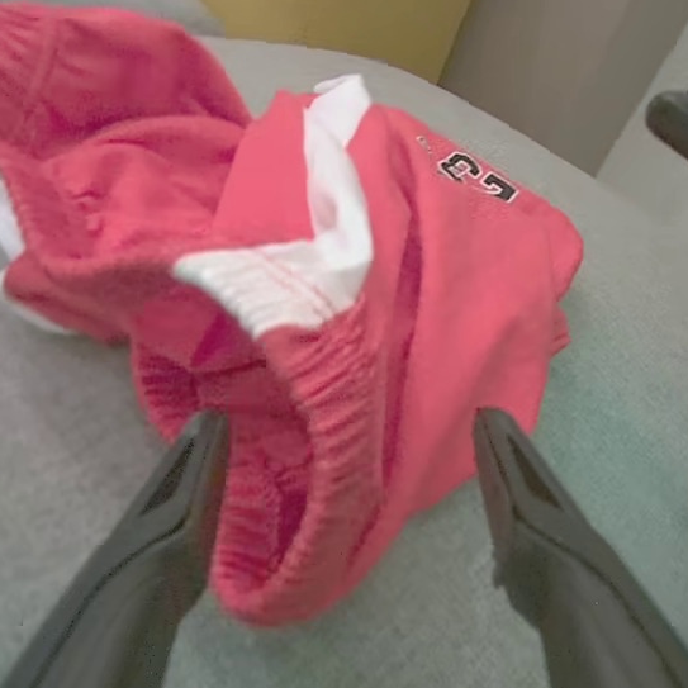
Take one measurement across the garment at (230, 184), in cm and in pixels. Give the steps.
Physical size ≈ 15.4 cm
Edges: (105, 10), (451, 490)
Apparent size = sqrt((451 - 105)^2 + (490 - 10)^2) = 592 px
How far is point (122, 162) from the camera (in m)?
0.16
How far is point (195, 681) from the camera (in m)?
0.12
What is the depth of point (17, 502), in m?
0.13
